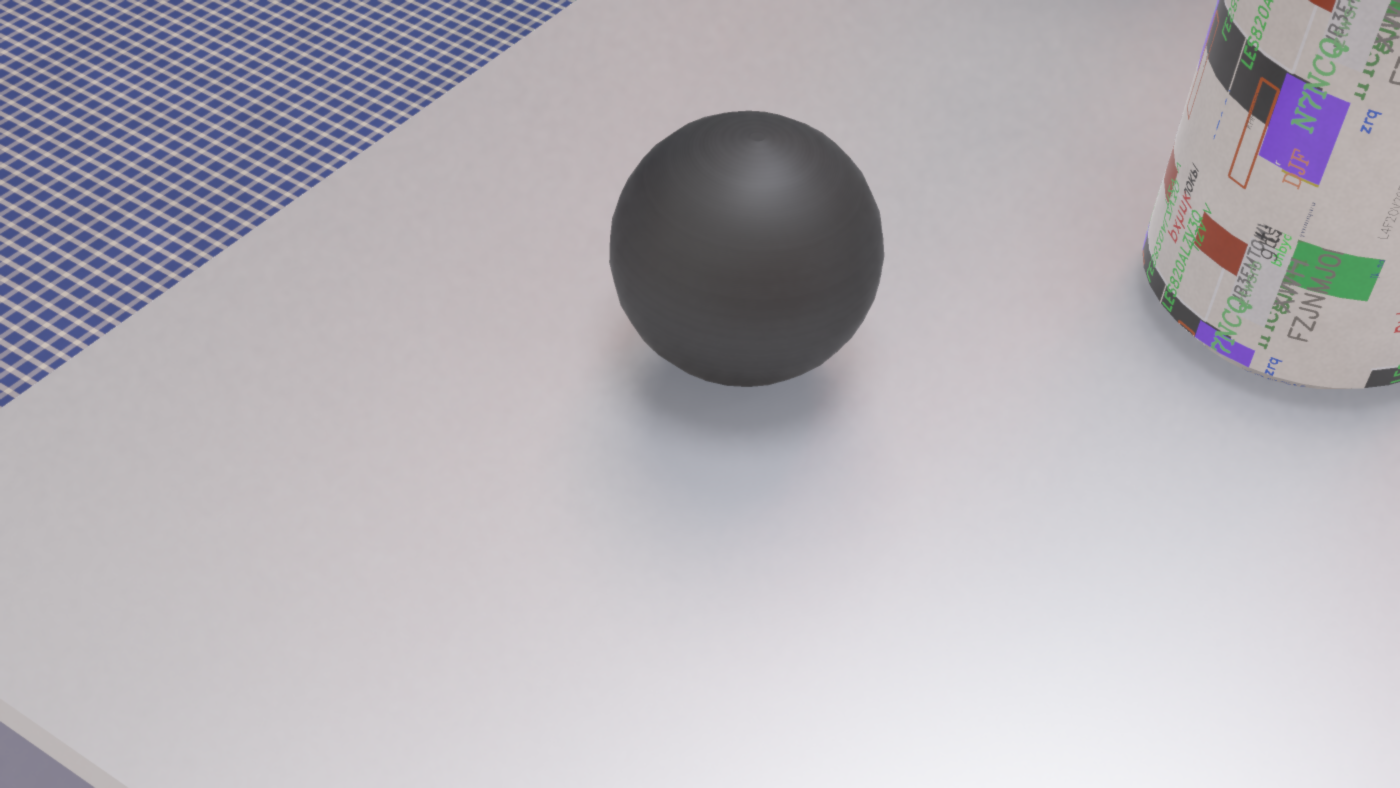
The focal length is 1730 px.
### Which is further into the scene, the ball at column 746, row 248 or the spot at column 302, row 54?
The spot at column 302, row 54.

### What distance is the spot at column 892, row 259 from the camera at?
Roughly 34.0 centimetres.

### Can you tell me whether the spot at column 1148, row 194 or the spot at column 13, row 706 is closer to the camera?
The spot at column 13, row 706.

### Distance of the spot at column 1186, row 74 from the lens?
Roughly 39.4 centimetres.

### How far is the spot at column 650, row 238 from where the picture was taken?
Roughly 28.5 centimetres.

